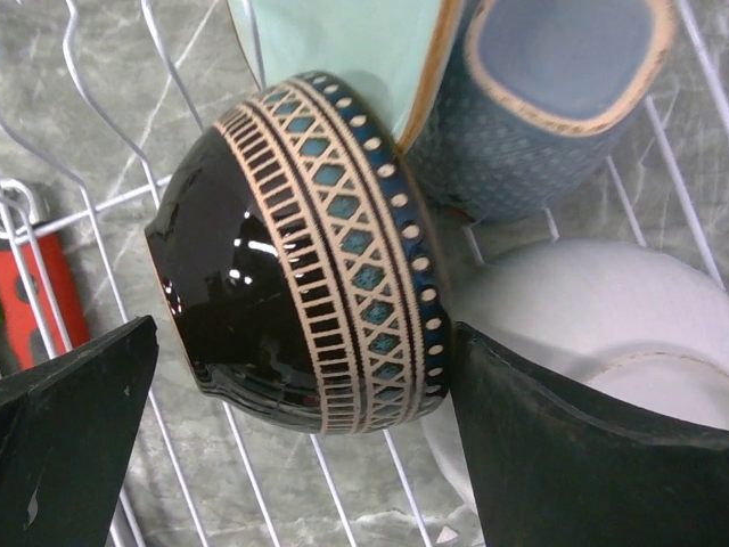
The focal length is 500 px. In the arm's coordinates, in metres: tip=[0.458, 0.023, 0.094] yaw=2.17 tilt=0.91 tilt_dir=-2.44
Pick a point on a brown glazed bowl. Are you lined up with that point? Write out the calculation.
Brown glazed bowl: pixel (303, 262)
Spot straight below the gripper: (297, 333)
Offset right in the picture: about 0.009 m
Offset up in the picture: about 0.020 m
Picture right, in the arm's axes = (cos(yaw), sin(yaw)) = (cos(2.17), sin(2.17)) = (-0.564, 0.826)
Picture up, in the arm's axes = (-sin(yaw), cos(yaw)) = (-0.826, -0.564)
Move = offset right * picture right + offset up * picture up = 0.009 * (-0.564, 0.826) + 0.020 * (-0.826, -0.564) = (-0.022, -0.004) m
Target = tip + move = (0.458, 0.023) + (-0.022, -0.004) = (0.436, 0.019) m
Distance to move = sqrt((-0.022)^2 + (-0.004)^2) = 0.022 m
Lined up (within 0.02 m)? 0.022 >= 0.02, so no
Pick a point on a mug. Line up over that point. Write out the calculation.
Mug: pixel (554, 103)
Spot straight below the gripper: (297, 333)
Offset right in the picture: about 0.064 m
Offset up in the picture: about 0.056 m
Picture right, in the arm's axes = (cos(yaw), sin(yaw)) = (cos(2.17), sin(2.17)) = (-0.564, 0.826)
Picture up, in the arm's axes = (-sin(yaw), cos(yaw)) = (-0.826, -0.564)
Move = offset right * picture right + offset up * picture up = 0.064 * (-0.564, 0.826) + 0.056 * (-0.826, -0.564) = (-0.082, 0.021) m
Target = tip + move = (0.458, 0.023) + (-0.082, 0.021) = (0.376, 0.044) m
Distance to move = sqrt((-0.082)^2 + 0.021^2) = 0.085 m
Lined up already (within 0.02 m)? 0.085 >= 0.02, so no
